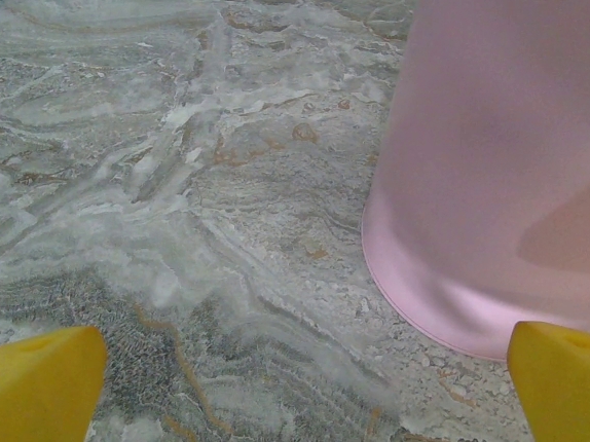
side shift to align with the pink cup near [499, 145]: Right 4 centimeters.
Up/down to aim the gripper at the pink cup near [499, 145] (camera frame): Up.
